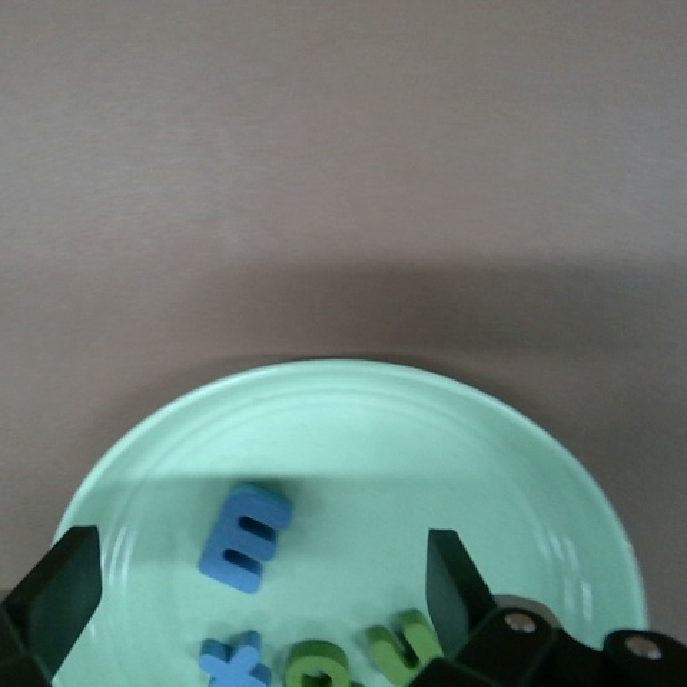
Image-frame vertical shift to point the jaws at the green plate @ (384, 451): up
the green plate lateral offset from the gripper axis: 4.0 centimetres right
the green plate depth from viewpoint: 19.2 centimetres
